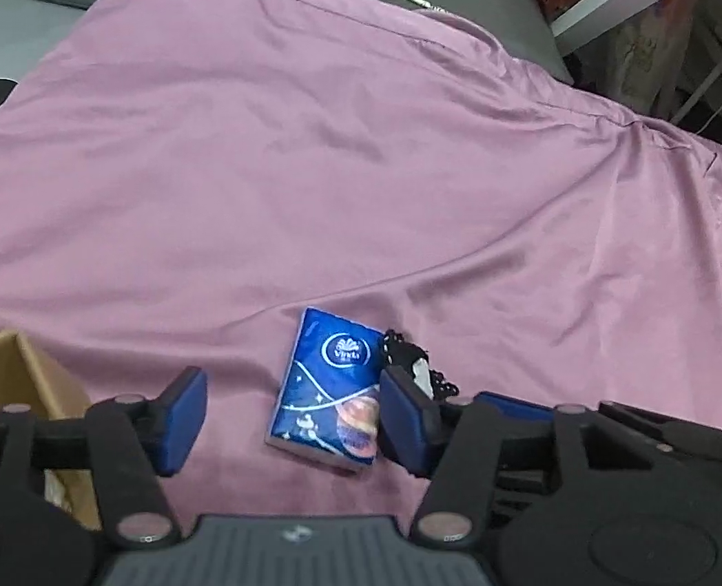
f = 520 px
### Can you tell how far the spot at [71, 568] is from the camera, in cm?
roughly 4.7 centimeters

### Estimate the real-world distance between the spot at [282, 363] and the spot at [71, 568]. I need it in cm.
roughly 21.5 centimeters

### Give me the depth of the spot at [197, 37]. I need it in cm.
roughly 35.0 centimeters

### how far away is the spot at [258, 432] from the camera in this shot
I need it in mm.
roughly 248 millimeters

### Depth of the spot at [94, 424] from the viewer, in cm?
roughly 8.6 centimeters

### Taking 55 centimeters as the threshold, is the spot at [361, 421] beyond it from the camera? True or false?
false

